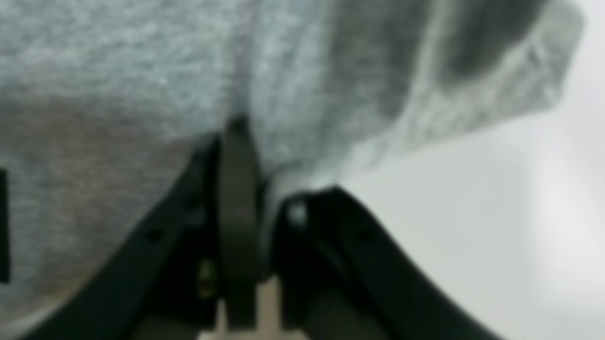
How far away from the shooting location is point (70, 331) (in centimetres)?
5.9

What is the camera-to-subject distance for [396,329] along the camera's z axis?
63 mm

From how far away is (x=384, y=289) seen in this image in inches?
2.78

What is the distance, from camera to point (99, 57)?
106mm

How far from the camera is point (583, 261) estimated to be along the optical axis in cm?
14.7

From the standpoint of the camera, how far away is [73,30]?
10.6 cm

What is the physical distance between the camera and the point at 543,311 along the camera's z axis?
149 mm
